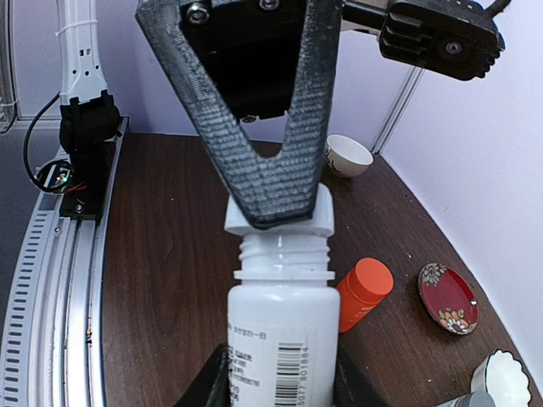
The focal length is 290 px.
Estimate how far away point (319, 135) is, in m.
0.066
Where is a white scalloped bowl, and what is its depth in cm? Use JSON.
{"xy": [498, 376], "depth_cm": 32.8}
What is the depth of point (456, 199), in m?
0.622
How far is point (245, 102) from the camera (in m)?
0.112
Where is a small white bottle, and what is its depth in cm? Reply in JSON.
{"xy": [283, 307], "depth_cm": 6.6}
